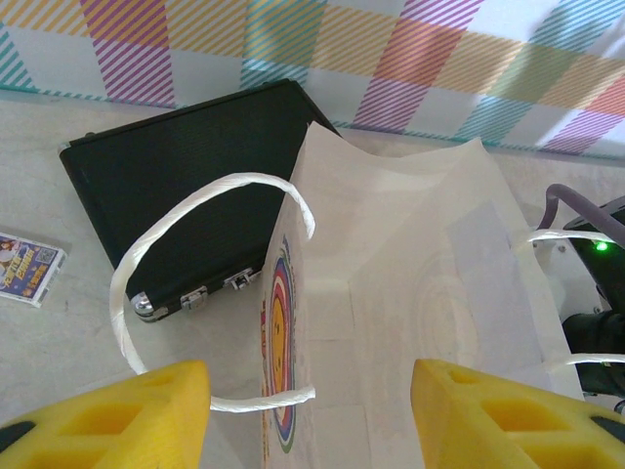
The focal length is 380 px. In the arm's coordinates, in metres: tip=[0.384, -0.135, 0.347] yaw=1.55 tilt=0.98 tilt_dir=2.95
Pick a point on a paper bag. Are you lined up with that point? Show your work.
Paper bag: at (410, 294)
Where the gripper would land if lowered vertically: (275, 402)
Offset right in the image: about 0.129 m
Offset up in the image: about 0.095 m
Image right, in the arm's axes = (cos(yaw), sin(yaw)) = (cos(1.55), sin(1.55)) = (0.021, 1.000)
Image up, in the arm's axes = (-sin(yaw), cos(yaw)) = (-1.000, 0.021)
Move = offset right * image right + offset up * image up = 0.129 * (0.021, 1.000) + 0.095 * (-1.000, 0.021) = (-0.092, 0.131) m
Target = tip + move = (0.384, -0.135) + (-0.092, 0.131) = (0.292, -0.004) m
Length of the move = sqrt((-0.092)^2 + 0.131^2) = 0.160 m
Lined up (within 0.02 m)? 0.160 >= 0.02, so no
